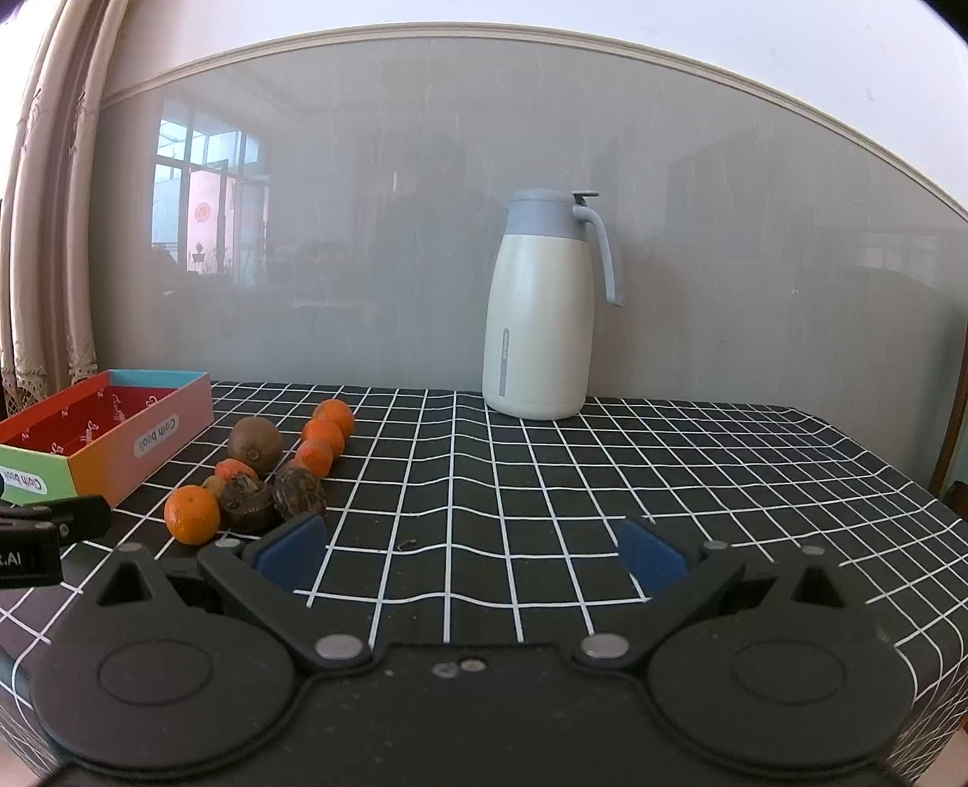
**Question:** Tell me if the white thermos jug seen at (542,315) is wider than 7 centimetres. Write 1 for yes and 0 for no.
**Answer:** 1

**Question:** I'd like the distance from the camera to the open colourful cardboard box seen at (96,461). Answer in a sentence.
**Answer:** The depth of the open colourful cardboard box seen at (96,461) is 24.9 centimetres.

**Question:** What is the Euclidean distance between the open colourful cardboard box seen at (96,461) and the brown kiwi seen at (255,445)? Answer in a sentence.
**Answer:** The actual distance between the open colourful cardboard box seen at (96,461) and the brown kiwi seen at (255,445) is close to 13.9 centimetres.

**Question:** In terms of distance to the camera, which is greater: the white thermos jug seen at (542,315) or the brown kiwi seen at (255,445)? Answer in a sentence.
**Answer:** In this photo, of the white thermos jug seen at (542,315) and the brown kiwi seen at (255,445), the more distant one is the white thermos jug.

